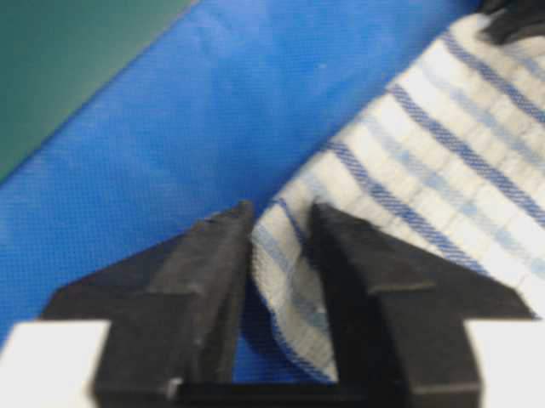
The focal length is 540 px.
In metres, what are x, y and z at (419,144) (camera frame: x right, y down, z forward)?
(0.048, -0.017, 0.166)

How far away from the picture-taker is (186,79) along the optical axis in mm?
173

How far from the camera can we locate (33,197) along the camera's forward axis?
16.0 centimetres

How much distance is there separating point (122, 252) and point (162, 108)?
0.05 meters

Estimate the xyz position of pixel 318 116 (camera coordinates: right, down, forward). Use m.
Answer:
(0.017, -0.027, 0.171)

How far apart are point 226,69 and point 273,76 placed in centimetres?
1.6

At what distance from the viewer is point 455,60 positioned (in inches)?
6.90

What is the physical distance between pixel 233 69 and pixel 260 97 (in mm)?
13

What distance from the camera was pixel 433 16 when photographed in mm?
181

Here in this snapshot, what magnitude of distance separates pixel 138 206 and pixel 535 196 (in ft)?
0.39

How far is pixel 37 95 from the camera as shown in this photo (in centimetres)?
16.8

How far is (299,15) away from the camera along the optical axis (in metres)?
0.18

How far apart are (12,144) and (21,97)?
16 millimetres

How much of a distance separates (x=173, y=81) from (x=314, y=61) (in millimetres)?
46

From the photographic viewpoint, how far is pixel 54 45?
0.17 m

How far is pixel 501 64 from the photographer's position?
0.570 feet

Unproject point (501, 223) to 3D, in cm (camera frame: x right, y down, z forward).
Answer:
(7.1, 0.7, 16.1)

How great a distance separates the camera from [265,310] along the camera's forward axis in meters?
0.17
